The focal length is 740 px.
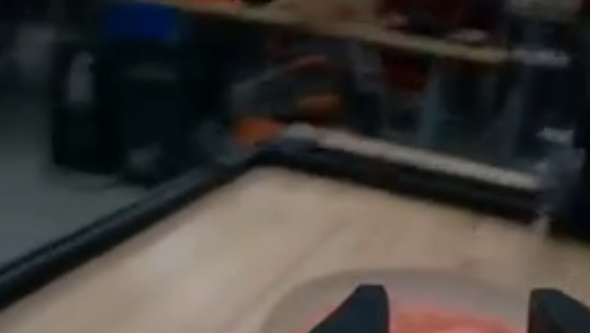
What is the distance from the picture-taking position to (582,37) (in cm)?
56.1

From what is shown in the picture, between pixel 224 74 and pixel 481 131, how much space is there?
3.539 ft

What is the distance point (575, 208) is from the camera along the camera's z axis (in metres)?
0.709

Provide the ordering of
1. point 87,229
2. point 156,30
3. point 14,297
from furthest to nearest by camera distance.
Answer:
1. point 156,30
2. point 87,229
3. point 14,297

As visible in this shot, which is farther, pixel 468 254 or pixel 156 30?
pixel 156 30

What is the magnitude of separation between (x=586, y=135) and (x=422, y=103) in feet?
7.848

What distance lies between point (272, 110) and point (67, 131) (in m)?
0.831

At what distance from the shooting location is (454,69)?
291.2cm

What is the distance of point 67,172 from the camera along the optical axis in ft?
9.799

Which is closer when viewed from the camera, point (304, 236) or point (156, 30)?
point (304, 236)

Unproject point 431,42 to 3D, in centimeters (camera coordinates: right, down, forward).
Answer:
(48.5, -43.6, 257.6)

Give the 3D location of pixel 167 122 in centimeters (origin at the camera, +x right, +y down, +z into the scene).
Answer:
(-46.1, -16.2, 285.8)

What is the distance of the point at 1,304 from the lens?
456mm

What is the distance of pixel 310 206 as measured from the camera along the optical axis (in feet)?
2.293

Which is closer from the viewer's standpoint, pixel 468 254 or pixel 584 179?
pixel 468 254

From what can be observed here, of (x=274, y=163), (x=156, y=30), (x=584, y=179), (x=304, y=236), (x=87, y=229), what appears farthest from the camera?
(x=156, y=30)

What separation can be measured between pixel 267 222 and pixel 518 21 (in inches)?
84.87

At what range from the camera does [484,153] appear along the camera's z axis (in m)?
3.034

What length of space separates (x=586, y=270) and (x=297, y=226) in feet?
0.858

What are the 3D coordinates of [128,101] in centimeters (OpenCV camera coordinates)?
(-60.1, -23.7, 286.6)

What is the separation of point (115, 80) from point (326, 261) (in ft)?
7.903

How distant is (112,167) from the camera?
9.676 feet

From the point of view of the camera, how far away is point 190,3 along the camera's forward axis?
9.245ft
